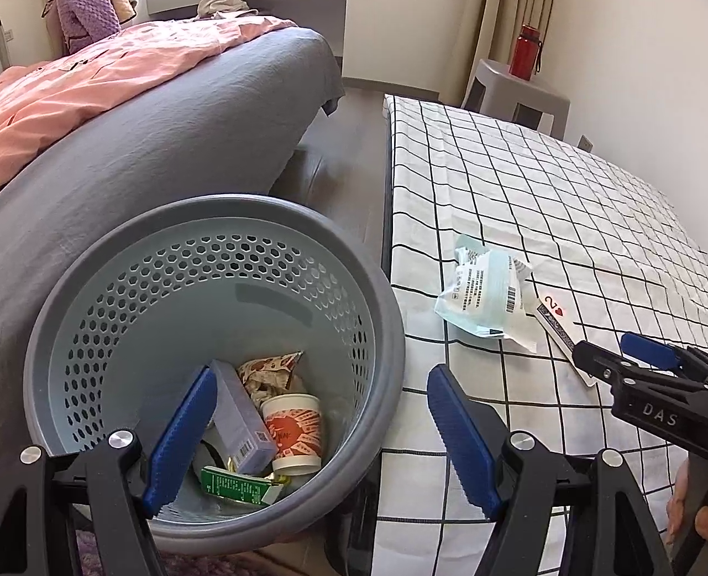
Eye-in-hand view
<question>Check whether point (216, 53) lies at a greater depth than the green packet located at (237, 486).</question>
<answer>Yes.</answer>
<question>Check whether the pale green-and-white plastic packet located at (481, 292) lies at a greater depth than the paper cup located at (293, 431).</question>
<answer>No.</answer>
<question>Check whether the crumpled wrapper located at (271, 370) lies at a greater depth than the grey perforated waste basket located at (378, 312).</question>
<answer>Yes.</answer>
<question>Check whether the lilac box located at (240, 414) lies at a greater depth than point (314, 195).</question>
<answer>No.</answer>
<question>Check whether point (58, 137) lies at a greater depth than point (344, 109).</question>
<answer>No.</answer>
